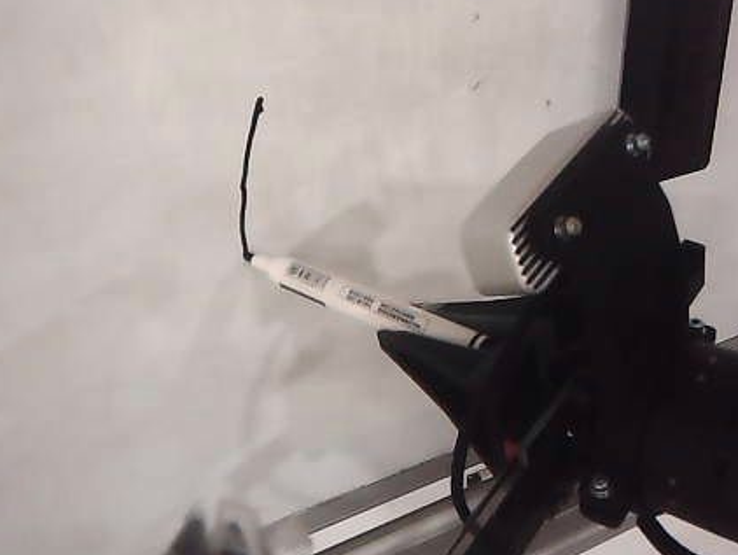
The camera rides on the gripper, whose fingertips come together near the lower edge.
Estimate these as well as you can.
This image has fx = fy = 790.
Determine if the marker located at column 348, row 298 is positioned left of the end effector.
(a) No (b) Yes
a
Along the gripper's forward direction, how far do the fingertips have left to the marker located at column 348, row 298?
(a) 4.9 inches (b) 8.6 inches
b
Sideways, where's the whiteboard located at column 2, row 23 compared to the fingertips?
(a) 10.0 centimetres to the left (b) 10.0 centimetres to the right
a
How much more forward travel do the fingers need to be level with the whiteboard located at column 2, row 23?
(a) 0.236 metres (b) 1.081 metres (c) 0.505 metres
a
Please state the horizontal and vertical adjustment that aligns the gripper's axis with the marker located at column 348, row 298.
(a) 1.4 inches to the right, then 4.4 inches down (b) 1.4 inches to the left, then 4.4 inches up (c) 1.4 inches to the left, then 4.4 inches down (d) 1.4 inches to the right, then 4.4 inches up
a
